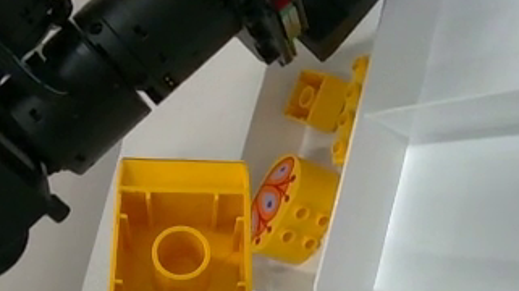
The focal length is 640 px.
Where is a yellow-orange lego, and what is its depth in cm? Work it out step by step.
Location: (180, 253)
Opposite edges: (110, 283), (249, 283)
Apparent size = 249 - 110 = 139 px
Real size ~ 3.1 cm
Distance = focal length * real size / apparent size = 640 * 3.1 / 139 = 14.3 cm
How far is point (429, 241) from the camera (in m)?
0.298
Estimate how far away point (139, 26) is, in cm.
26.8
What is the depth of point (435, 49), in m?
0.328
